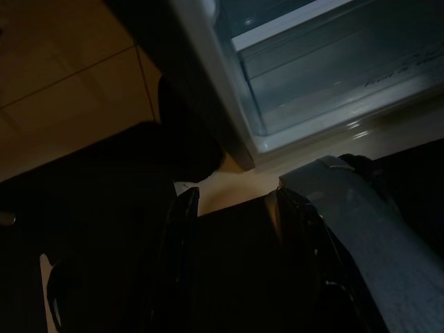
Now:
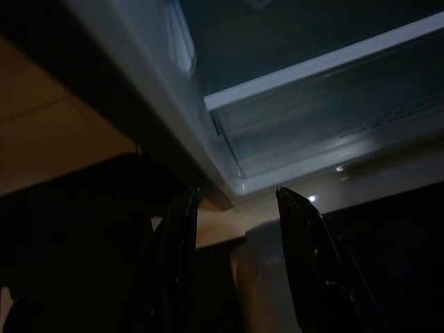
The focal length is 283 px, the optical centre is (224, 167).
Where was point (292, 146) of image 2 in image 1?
[314, 99]
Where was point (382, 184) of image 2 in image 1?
[408, 135]
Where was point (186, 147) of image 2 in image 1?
[216, 91]
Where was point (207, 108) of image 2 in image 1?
[235, 49]
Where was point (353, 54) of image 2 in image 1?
out of view
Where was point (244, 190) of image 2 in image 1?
[267, 147]
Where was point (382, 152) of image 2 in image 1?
[409, 100]
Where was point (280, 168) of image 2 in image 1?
[302, 123]
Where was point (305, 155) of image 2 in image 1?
[328, 107]
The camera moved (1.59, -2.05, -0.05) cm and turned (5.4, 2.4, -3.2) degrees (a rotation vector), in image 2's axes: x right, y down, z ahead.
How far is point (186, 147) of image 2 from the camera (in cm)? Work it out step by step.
Match in image 1: (216, 91)
Lens distortion: small
Corrected for the turn = (216, 91) rotated by (-5.4, -2.4, 3.2) degrees = (208, 118)
Shift in y = 118 - 147 = -29 px
Pixels from centre = 118 - 167 = -49 px
Depth = (focal length * move down - pixels from centre * move ahead) / shift = (283 * (-2.05) - (-49) * (-0.05)) / (-29) = (-580.15 - 2.45) / (-29) = -582.6 / (-29) = 20.1 cm
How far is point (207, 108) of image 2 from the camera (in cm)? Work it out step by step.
Match in image 1: (235, 49)
Lens distortion: small
Corrected for the turn = (235, 49) rotated by (-5.4, -2.4, 3.2) degrees = (229, 80)
Shift in y = 80 - 108 = -28 px
Pixels from centre = 80 - 167 = -87 px
Depth = (focal length * move down - pixels from centre * move ahead) / shift = (283 * (-2.05) - (-87) * (-0.05)) / (-28) = (-580.15 - 4.35) / (-28) = -584.5 / (-28) = 20.9 cm
